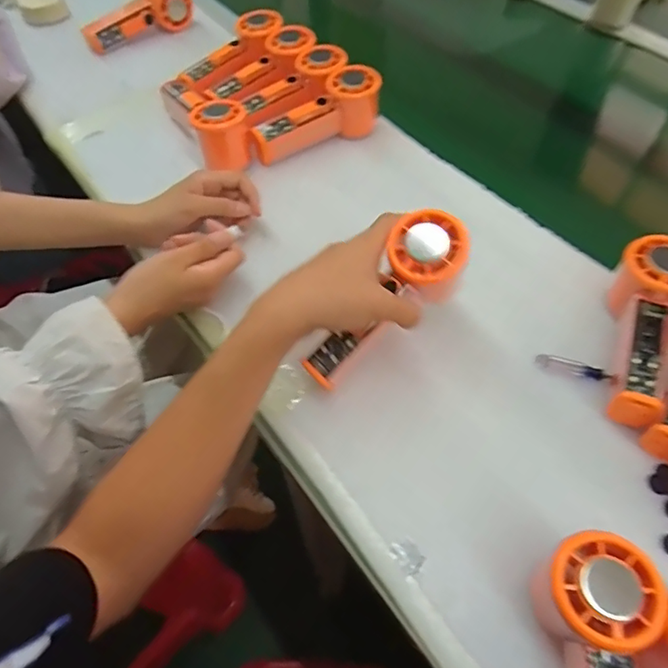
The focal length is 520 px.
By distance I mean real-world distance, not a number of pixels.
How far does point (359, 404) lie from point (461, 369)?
87 millimetres

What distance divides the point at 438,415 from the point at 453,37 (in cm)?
87.0

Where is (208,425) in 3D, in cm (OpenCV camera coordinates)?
(-8.3, 6.0, 33.9)

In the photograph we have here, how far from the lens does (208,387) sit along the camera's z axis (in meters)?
0.332

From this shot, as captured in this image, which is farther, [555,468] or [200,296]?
[200,296]

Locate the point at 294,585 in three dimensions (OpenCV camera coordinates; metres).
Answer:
(-0.078, 0.503, 1.030)

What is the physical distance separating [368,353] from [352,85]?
12.88 inches

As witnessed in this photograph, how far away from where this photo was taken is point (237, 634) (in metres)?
1.020

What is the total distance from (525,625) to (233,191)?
421 mm

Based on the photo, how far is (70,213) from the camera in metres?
0.458

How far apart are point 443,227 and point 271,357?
6.19 inches

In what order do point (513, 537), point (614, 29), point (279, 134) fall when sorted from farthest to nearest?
point (614, 29) → point (279, 134) → point (513, 537)

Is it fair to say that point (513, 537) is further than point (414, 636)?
Yes

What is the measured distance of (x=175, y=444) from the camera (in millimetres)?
337

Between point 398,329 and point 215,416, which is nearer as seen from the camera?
point 215,416

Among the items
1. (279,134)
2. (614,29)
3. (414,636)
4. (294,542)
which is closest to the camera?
(414,636)

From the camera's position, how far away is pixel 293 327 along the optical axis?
330 mm

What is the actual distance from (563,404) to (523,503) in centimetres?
8.3

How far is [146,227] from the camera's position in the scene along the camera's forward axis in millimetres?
479

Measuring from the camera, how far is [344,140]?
598 mm

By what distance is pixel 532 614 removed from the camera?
12.84 inches

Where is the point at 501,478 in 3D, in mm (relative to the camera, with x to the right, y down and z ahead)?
(124, 107, 380)

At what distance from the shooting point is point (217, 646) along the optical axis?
1.009 metres
